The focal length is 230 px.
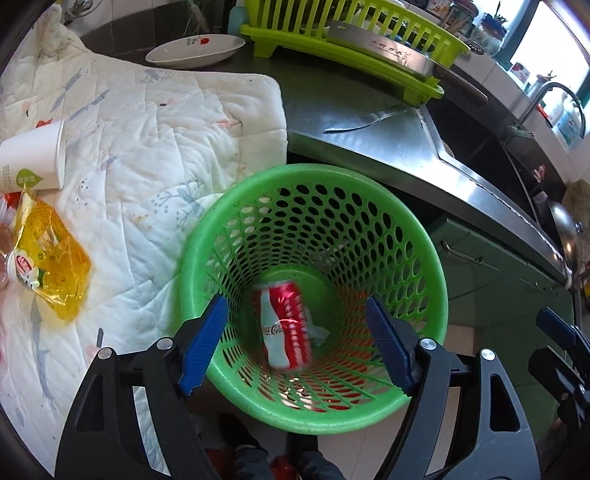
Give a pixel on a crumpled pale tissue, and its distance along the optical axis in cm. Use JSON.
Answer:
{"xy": [318, 331], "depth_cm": 37.1}

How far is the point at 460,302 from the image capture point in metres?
0.581

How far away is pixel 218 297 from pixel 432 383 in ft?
0.333

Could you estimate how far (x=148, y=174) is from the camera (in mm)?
156

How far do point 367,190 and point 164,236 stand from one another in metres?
0.219

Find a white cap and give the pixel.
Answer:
[11, 265]

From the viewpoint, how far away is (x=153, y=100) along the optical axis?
201 mm

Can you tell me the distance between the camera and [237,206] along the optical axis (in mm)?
218

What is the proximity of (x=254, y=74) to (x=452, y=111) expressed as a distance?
640 mm

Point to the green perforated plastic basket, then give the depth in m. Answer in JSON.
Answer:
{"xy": [258, 192], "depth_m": 0.231}

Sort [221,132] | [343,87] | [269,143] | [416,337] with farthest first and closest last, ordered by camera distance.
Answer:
[343,87] → [269,143] → [221,132] → [416,337]

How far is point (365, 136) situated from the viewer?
252 millimetres

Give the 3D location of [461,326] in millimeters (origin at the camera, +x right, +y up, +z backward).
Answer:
(842, -448, -876)

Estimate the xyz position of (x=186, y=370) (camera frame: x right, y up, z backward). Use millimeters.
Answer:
(-40, -47, -64)

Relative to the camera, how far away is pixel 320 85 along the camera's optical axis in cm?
29.6

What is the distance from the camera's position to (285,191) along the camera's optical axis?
26.7 centimetres

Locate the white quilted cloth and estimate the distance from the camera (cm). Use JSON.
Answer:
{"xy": [155, 140], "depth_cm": 17.2}

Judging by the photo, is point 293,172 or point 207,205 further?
point 293,172

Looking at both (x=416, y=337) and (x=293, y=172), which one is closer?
(x=416, y=337)

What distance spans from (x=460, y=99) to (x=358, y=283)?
25.41 inches

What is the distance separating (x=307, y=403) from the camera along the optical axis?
6.80 inches
